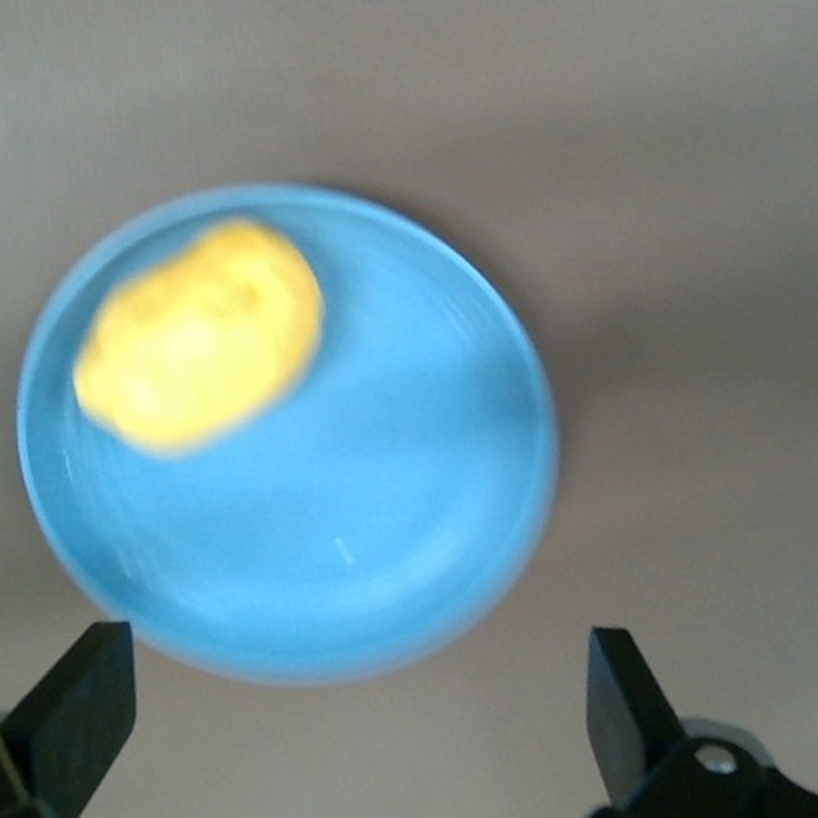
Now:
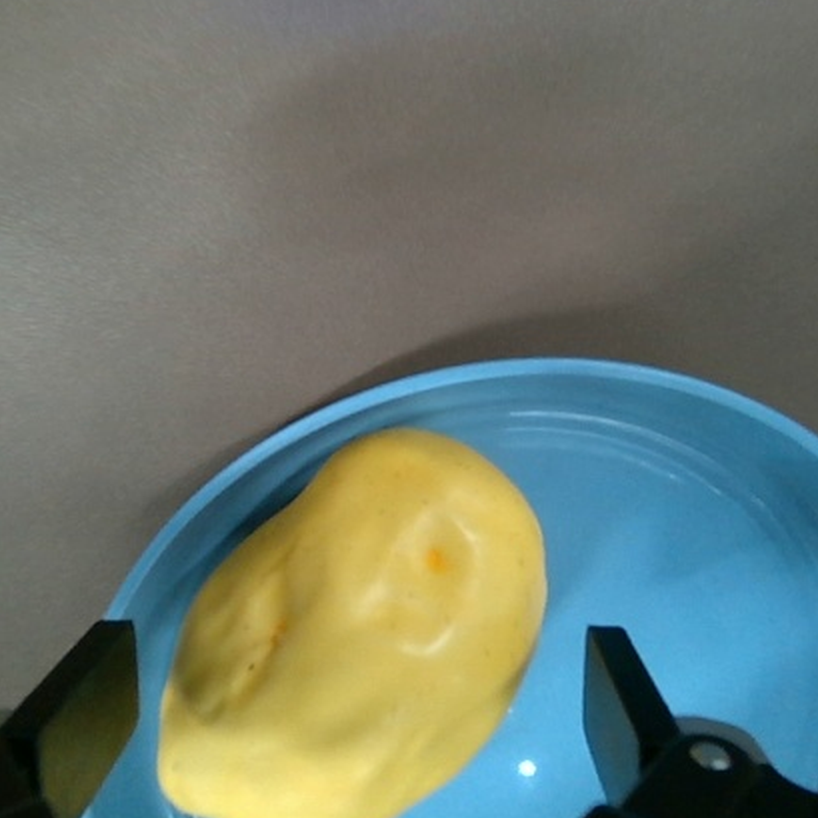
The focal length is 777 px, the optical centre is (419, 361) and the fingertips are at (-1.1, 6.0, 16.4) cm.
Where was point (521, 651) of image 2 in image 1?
[292, 352]
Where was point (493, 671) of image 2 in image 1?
[274, 355]
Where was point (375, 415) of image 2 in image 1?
[240, 213]
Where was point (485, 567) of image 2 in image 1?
[277, 300]
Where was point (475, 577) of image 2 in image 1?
[270, 303]
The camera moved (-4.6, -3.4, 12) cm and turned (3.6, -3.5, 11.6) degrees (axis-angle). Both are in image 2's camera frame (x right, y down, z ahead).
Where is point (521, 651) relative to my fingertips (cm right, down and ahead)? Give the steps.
Match in image 1: (292, 352)
Lens distortion: small
With the camera's turn undone = (292, 352) rotated by (-3.6, 3.5, -11.6) degrees = (345, 421)
Parallax in y = 421 - 651 = -230 px
Pixels from centre = 421 - 361 = 60 px
Depth = (focal length * move down - pixels from centre * move ahead) / parallax = (777 * (-3.4) - 60 * 12) / (-230) = (-2641.8 - 720) / (-230) = -3361.8 / (-230) = 14.6 cm
Right of the camera = (x - centre x) * depth / focal length = (521 - 419) * 14.6 / 777 = 1.9 cm
Down from the camera = (y - centre y) * depth / focal length = (651 - 361) * 14.6 / 777 = 5.4 cm
Offset = (right, down, depth) - fingertips = (1.9, 5.4, 14.6) - (-1.1, 6.0, 16.4) = (3.0, -0.6, -1.8) cm
Would the fingertips close on that exact spot? maybe
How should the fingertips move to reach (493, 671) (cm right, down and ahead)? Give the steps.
Match in image 1: (274, 355)
Lens distortion: small
With the camera's turn undone = (274, 355) rotated by (-3.6, 3.5, -11.6) degrees = (329, 428)
Parallax in y = 428 - 671 = -243 px
Pixels from centre = 428 - 361 = 67 px
Depth = (focal length * move down - pixels from centre * move ahead) / parallax = (777 * (-3.4) - 67 * 12) / (-243) = (-2641.8 - 804) / (-243) = -3445.8 / (-243) = 14.2 cm
Right of the camera = (x - centre x) * depth / focal length = (493 - 419) * 14.2 / 777 = 1.4 cm
Down from the camera = (y - centre y) * depth / focal length = (671 - 361) * 14.2 / 777 = 5.7 cm
Offset = (right, down, depth) - fingertips = (1.4, 5.7, 14.2) - (-1.1, 6.0, 16.4) = (2.5, -0.3, -2.2) cm
Would the fingertips close on that exact spot? maybe
